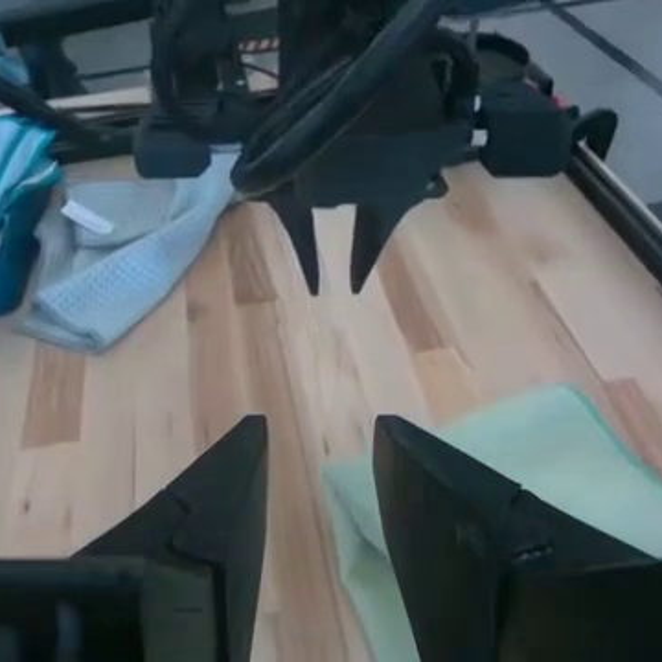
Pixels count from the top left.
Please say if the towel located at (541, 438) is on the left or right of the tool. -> Looks like right.
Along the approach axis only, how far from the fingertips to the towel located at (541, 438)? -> The towel located at (541, 438) is 26.2 cm ahead.
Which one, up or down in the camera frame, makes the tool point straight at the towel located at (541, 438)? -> In the picture, down.
